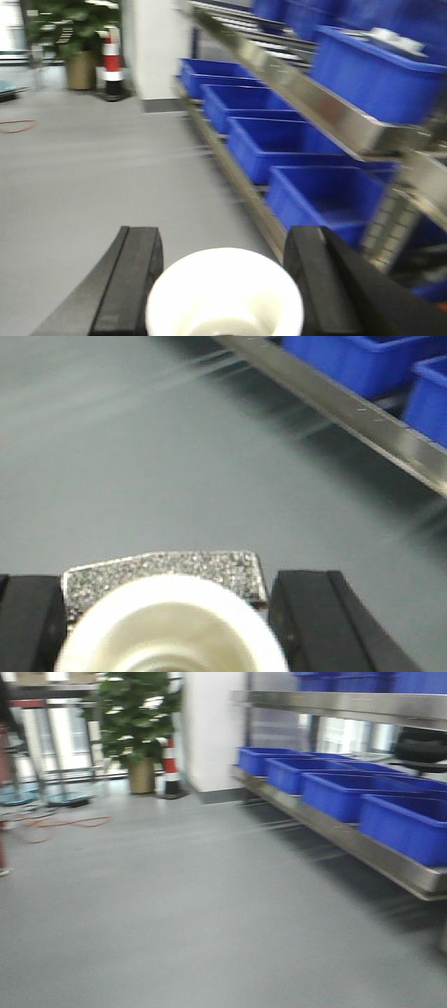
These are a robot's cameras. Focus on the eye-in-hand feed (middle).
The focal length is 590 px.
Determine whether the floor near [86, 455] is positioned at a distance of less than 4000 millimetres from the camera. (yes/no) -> yes
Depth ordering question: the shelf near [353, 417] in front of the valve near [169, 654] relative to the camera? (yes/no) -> no
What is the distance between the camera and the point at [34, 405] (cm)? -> 209.1 centimetres
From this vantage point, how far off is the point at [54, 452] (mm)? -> 1917 millimetres
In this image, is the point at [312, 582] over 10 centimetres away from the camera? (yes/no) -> yes
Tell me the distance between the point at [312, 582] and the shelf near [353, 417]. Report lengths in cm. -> 151.3 centimetres
